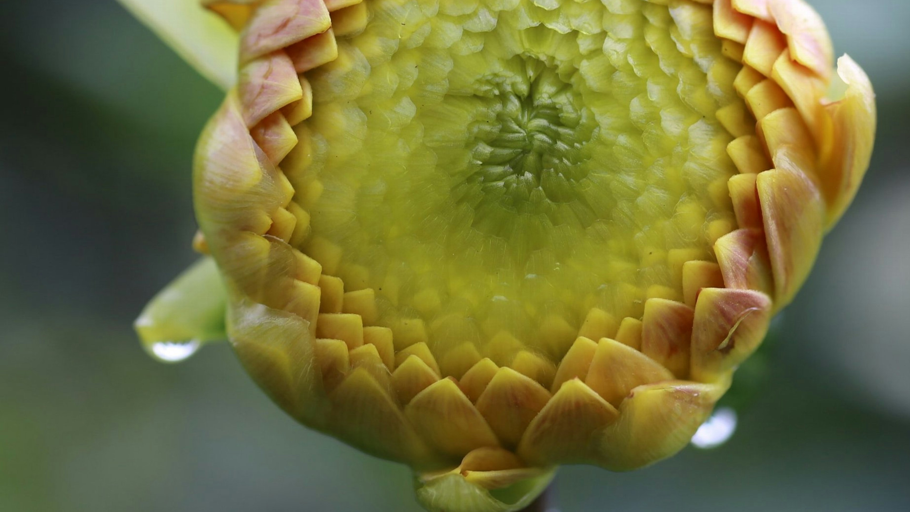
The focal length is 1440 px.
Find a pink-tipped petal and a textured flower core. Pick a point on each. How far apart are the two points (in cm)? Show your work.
Pink-tipped petal: pixel (848, 139), depth ~ 7.5 cm
Textured flower core: pixel (515, 143), depth ~ 7.5 cm
Offset across the image ~ 1.7 cm
Depth offset = 7.5 - 7.5 = 0.0 cm
Total distance = sqrt(offset across the image**2 + depth offset**2) = sqrt(1.7**2 + 0.0**2) = 1.7 cm
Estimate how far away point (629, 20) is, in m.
0.079
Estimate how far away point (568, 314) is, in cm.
7.7
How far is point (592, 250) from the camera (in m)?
0.077
